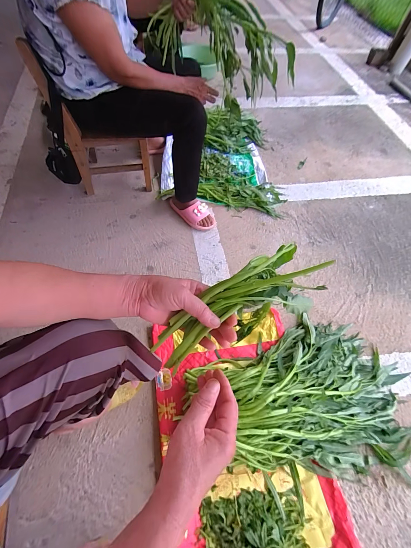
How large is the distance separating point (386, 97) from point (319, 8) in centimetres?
96.9

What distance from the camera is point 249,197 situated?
3.702 ft

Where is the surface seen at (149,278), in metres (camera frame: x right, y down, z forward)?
(-0.080, 0.004, 0.356)

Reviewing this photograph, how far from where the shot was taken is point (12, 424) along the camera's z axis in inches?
12.15

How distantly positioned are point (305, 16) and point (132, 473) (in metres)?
2.957

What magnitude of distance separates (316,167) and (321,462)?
120.1cm

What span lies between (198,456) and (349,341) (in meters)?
0.789

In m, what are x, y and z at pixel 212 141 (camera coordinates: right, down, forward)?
(0.033, -0.661, 1.229)

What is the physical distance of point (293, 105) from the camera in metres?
1.504

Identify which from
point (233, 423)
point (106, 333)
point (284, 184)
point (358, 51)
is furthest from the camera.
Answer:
point (358, 51)

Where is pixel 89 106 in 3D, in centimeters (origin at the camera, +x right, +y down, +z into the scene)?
(-36.0, -52.2, 74.3)

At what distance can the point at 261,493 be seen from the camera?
26.72 inches

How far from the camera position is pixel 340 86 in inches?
63.91

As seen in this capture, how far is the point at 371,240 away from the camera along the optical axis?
111.2 cm

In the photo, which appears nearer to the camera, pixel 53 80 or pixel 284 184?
pixel 53 80

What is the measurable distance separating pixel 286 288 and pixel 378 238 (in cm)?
97.1

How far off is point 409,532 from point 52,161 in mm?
1505

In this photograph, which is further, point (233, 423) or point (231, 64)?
point (231, 64)

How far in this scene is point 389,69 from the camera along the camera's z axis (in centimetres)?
173.5

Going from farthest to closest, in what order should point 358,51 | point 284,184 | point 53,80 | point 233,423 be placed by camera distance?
point 358,51 > point 284,184 > point 53,80 > point 233,423

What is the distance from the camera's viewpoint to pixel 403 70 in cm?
176.1

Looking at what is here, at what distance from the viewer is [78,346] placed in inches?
12.93
